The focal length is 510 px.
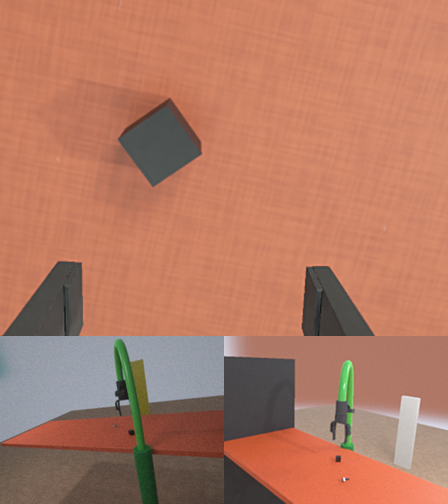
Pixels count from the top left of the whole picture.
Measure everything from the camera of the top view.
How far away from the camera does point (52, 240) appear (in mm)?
288

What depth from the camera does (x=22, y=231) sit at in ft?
0.936

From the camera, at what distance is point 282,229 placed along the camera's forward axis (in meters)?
0.293

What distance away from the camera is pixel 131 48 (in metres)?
0.262

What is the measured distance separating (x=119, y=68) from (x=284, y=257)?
0.140m

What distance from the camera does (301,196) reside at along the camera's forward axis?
0.947ft

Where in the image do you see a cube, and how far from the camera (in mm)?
(161, 143), 247 mm

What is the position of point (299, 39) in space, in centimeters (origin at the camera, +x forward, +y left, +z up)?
(26.6, -4.0, 6.7)

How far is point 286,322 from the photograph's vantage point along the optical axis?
309mm

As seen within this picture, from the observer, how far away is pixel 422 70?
27.4 cm

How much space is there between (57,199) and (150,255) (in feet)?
0.198

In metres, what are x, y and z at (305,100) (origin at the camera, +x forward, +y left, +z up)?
(0.275, -0.044, 0.036)

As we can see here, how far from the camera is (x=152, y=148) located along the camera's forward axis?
0.247m
